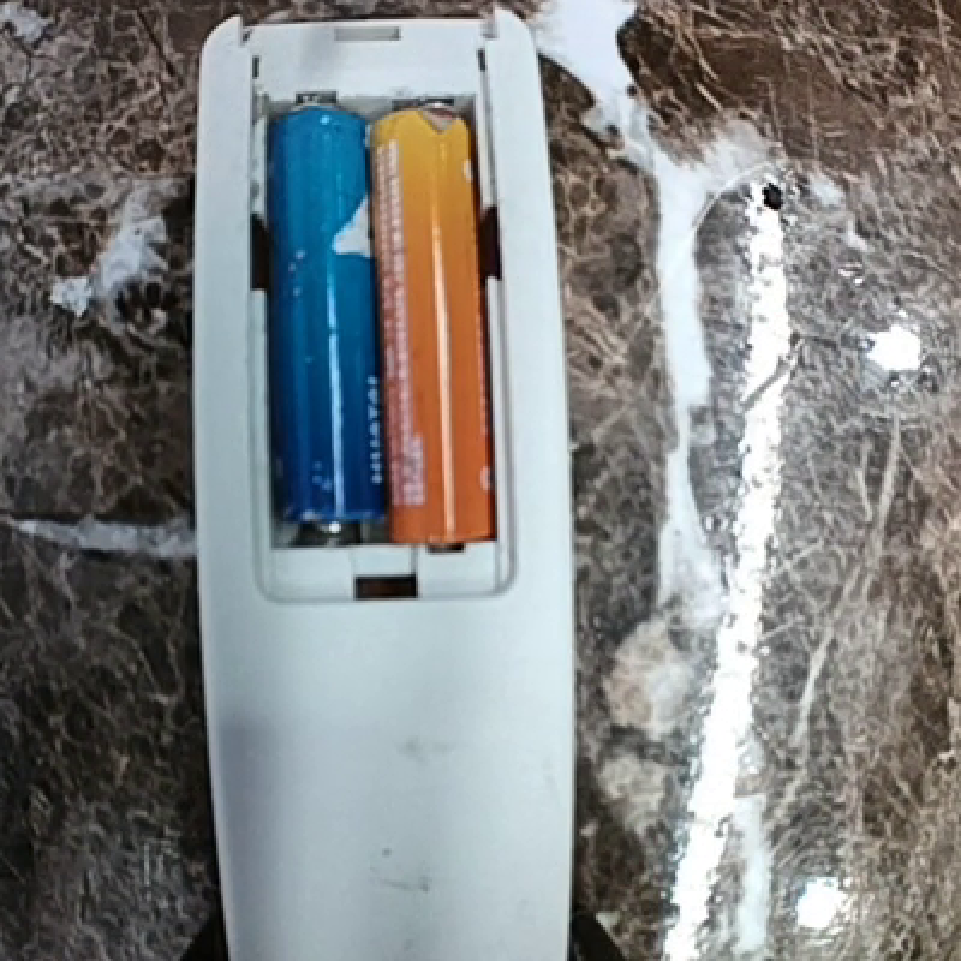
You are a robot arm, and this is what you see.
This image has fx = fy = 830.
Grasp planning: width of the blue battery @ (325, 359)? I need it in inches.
Roughly 0.4 in
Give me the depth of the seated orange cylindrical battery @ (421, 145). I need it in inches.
Roughly 3.0 in
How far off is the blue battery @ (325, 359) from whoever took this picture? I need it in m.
Roughly 0.076 m
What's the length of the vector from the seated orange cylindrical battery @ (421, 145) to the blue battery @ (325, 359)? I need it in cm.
Roughly 2.3 cm
